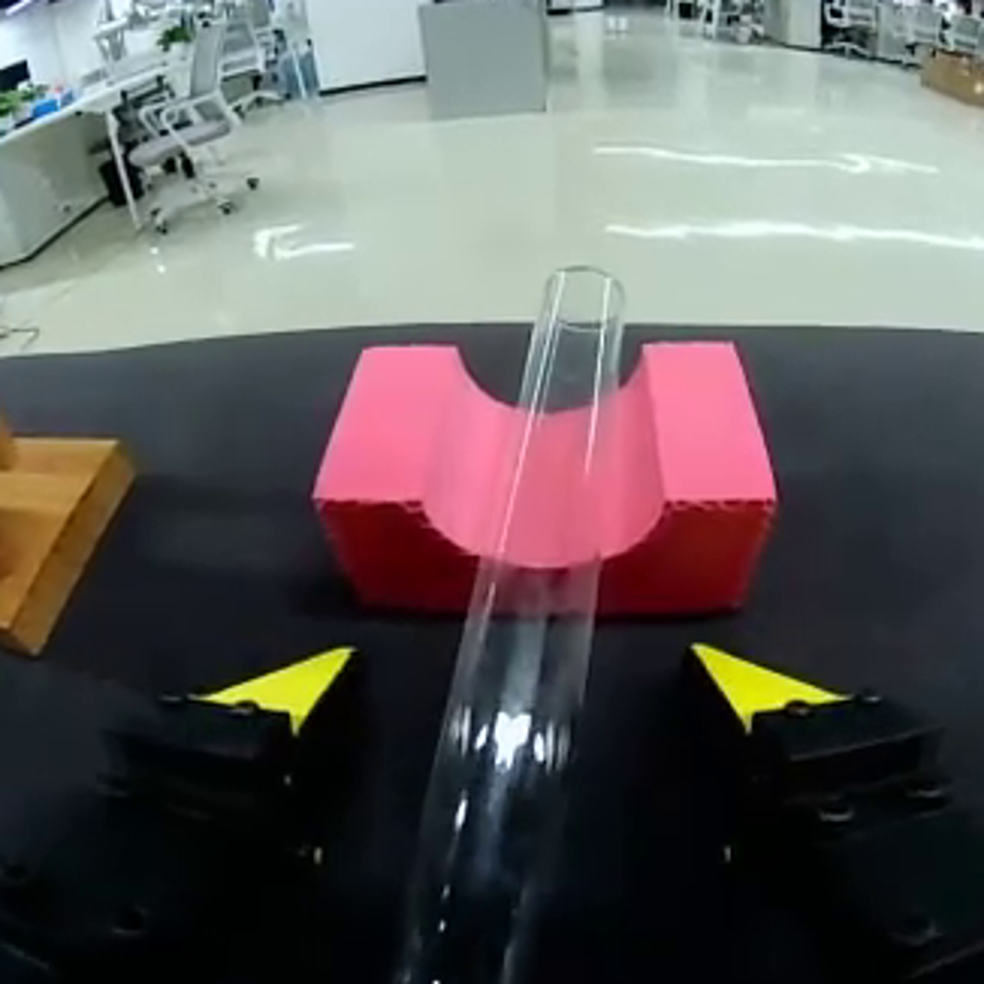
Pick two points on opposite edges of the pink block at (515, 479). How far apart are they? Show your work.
Real span ~ 7.9 cm
Opposite edges: (318, 479), (771, 479)
Span in the image = 771 - 318 = 453 px
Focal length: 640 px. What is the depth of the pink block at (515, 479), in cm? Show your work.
Depth = focal length * real span / span in the image = 640 * 7.9 / 453 = 11.2 cm
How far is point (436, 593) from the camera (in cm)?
12.4
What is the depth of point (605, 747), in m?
0.105
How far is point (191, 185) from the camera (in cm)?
270.1
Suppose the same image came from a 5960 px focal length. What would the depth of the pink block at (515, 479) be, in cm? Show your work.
Depth = focal length * real span / span in the image = 5960 * 7.9 / 453 = 103.9 cm
